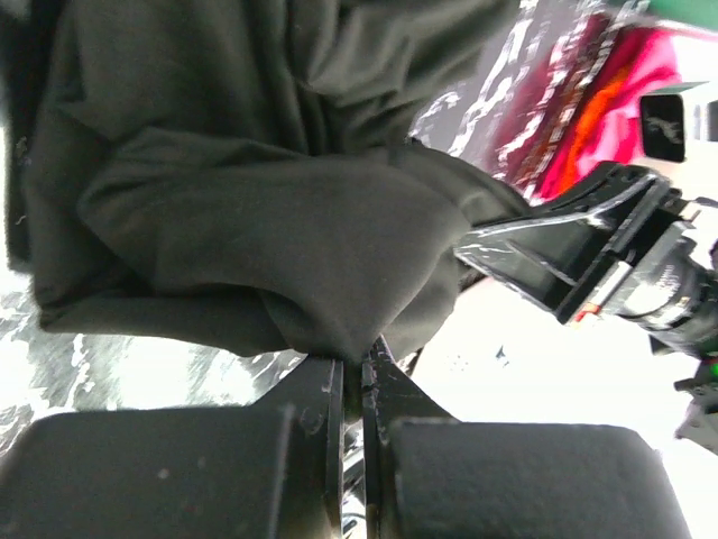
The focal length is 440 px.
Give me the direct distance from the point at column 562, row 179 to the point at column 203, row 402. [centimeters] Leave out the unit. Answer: 50.3
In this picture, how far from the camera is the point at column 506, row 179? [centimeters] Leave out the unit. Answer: 48.0
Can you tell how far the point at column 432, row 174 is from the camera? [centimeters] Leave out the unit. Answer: 23.6
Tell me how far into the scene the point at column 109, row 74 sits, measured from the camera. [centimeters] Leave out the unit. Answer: 15.1
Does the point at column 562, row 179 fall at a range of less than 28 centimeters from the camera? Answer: No
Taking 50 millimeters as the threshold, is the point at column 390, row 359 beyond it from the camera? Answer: Yes
